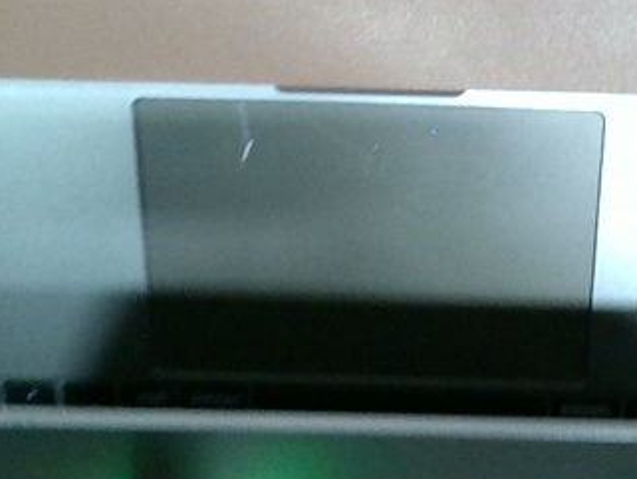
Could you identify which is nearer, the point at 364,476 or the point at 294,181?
the point at 364,476

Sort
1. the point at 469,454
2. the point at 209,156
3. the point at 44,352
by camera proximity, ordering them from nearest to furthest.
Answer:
the point at 469,454, the point at 209,156, the point at 44,352

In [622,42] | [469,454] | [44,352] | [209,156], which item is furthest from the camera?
[44,352]

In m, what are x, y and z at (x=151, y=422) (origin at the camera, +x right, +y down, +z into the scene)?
(-0.025, 0.027, 0.119)

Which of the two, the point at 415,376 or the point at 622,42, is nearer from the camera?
the point at 622,42

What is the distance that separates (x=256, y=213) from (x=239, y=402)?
0.061 metres

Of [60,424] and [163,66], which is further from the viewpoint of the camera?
[163,66]

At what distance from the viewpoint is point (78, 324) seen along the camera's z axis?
0.831 ft

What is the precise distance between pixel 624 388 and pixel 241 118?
0.471 ft

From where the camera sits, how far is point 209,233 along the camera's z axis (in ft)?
0.790

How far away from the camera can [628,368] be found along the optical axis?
22.8cm

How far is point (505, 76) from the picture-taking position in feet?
0.726

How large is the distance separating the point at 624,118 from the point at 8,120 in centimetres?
18.0

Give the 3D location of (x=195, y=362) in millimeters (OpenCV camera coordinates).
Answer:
(-38, 39, 250)

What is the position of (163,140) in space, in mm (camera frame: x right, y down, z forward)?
(-44, -29, 238)

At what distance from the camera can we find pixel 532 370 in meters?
0.233

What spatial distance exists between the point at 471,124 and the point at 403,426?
0.129 meters

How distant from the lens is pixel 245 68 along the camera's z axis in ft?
0.766

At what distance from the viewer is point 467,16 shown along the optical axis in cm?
22.0

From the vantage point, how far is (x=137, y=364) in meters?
0.253

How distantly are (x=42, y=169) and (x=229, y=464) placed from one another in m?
0.148

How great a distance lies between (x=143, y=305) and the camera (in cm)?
24.9
